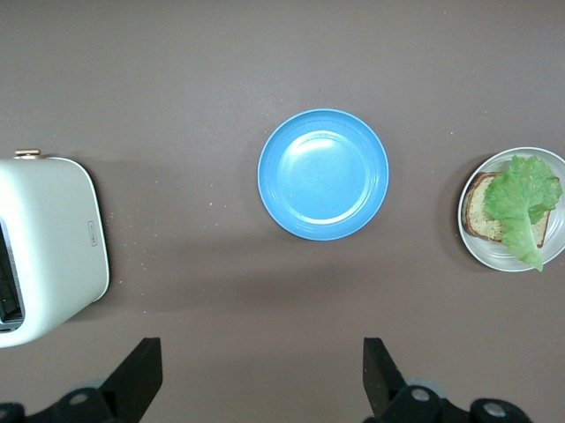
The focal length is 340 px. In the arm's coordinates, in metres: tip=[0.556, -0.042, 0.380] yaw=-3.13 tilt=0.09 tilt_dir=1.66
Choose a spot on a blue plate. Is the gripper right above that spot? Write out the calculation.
Blue plate: at (322, 174)
Spot straight below the gripper: (277, 212)
Error right in the image: about 0.072 m
Error up in the image: about 0.058 m
Image right, in the arm's axes = (cos(yaw), sin(yaw)) = (cos(-3.13), sin(-3.13)) = (-1.000, -0.012)
Image up, in the arm's axes = (-sin(yaw), cos(yaw)) = (0.012, -1.000)
Move = error right * image right + error up * image up = 0.072 * (-1.000, -0.012) + 0.058 * (0.012, -1.000) = (-0.071, -0.059) m
Goal = tip + move = (0.556, -0.042) + (-0.071, -0.059) = (0.485, -0.101) m
Distance to move = sqrt((-0.071)^2 + (-0.059)^2) = 0.092 m
Lined up (within 0.02 m)? 0.092 >= 0.02, so no
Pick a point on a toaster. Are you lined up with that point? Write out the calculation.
Toaster: at (54, 256)
Spot straight below the gripper: (277, 212)
Error right in the image: about -0.272 m
Error up in the image: about -0.029 m
Image right, in the arm's axes = (cos(yaw), sin(yaw)) = (cos(-3.13), sin(-3.13)) = (-1.000, -0.012)
Image up, in the arm's axes = (-sin(yaw), cos(yaw)) = (0.012, -1.000)
Move = error right * image right + error up * image up = -0.272 * (-1.000, -0.012) + (-0.029) * (0.012, -1.000) = (0.272, 0.032) m
Goal = tip + move = (0.556, -0.042) + (0.272, 0.032) = (0.828, -0.010) m
Distance to move = sqrt(0.272^2 + 0.032^2) = 0.274 m
Lined up (within 0.02 m)? 0.274 >= 0.02, so no
